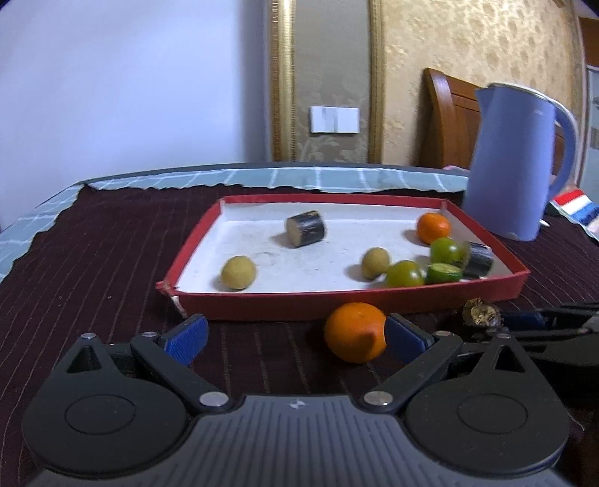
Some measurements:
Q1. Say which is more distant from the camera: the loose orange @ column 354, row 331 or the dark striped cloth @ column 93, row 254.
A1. dark striped cloth

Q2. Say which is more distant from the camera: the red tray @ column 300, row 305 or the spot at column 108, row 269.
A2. spot at column 108, row 269

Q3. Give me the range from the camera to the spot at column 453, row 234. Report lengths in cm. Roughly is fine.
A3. 33

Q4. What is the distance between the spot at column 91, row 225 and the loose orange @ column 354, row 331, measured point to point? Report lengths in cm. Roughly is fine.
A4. 44

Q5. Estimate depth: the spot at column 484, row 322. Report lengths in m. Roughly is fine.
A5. 0.16

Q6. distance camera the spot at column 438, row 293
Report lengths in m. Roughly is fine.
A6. 0.20

